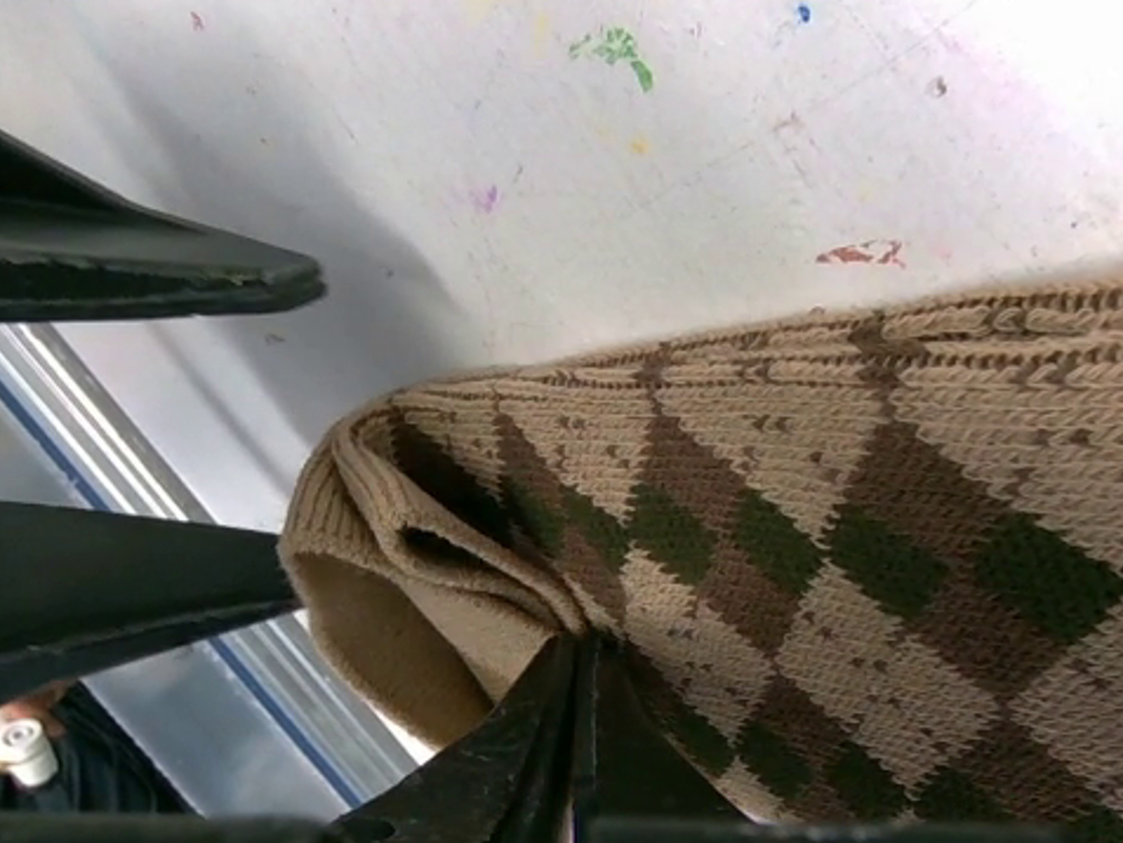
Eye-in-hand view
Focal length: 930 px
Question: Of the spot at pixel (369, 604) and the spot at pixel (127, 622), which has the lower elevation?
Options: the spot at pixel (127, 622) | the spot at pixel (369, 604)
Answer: the spot at pixel (369, 604)

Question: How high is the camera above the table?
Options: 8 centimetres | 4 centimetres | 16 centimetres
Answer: 8 centimetres

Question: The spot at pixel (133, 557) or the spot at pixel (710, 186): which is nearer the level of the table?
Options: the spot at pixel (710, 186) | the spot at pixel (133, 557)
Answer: the spot at pixel (710, 186)

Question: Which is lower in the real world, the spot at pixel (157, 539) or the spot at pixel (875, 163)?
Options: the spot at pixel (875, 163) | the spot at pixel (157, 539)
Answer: the spot at pixel (875, 163)

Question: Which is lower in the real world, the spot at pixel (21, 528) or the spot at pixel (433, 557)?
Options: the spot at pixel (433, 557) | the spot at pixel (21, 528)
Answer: the spot at pixel (433, 557)

